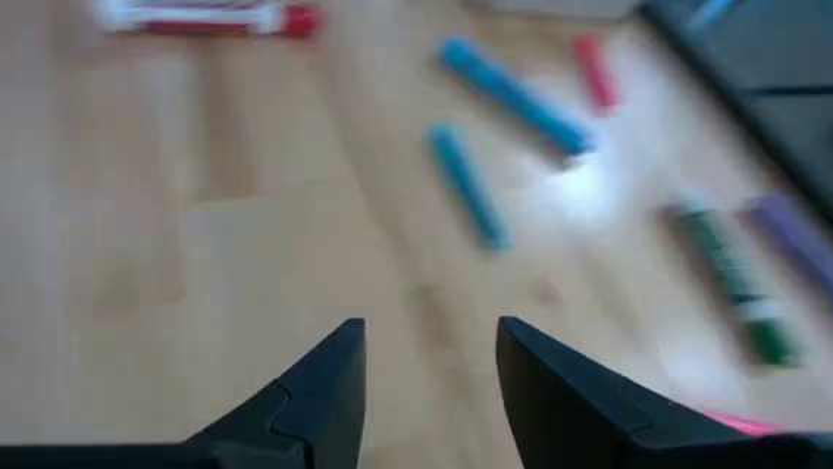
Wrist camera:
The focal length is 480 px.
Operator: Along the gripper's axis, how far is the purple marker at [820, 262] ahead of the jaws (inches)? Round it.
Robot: The purple marker at [820, 262] is 8in ahead.
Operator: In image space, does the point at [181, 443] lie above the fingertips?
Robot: No.
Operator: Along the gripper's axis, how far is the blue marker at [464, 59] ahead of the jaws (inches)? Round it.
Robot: The blue marker at [464, 59] is 10in ahead.
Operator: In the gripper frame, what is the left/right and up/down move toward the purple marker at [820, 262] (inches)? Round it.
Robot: It's 11in right and 2in down in the gripper's frame.
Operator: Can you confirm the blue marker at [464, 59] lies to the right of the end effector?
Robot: Yes.
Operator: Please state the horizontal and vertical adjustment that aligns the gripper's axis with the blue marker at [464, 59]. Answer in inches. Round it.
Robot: In the gripper's own frame, pointing the fingers straight at the blue marker at [464, 59] calls for a shift of 1in right and 3in up.
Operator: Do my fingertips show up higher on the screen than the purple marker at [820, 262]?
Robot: No.
